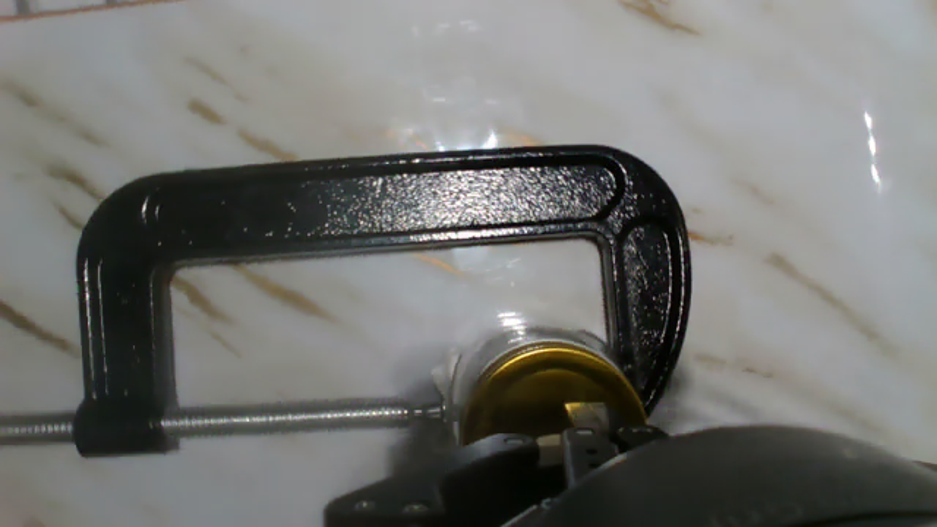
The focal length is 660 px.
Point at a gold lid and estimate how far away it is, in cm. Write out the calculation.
Position in the image: (548, 375)
Endpoints: (470, 397), (628, 379)
Size in pixels = sqrt((628 - 470)^2 + (397 - 379)^2) = 159 px
Physical size ≈ 6.0 cm
Distance = focal length * physical size / size in pixels = 660 * 6.0 / 159 = 24.9 cm
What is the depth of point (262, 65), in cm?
33.7
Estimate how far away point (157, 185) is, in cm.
32.1
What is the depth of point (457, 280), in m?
0.339
